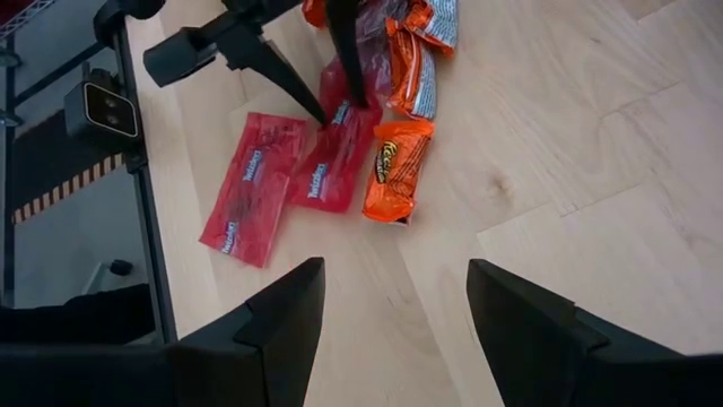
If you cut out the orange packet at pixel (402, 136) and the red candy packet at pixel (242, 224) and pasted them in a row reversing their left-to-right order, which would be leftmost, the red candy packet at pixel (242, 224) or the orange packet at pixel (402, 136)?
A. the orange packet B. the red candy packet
A.
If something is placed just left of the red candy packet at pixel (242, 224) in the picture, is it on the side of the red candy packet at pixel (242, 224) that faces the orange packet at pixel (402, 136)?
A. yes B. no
B.
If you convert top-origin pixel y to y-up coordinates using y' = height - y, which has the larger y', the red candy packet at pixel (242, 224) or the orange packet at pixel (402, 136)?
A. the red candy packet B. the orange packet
B.
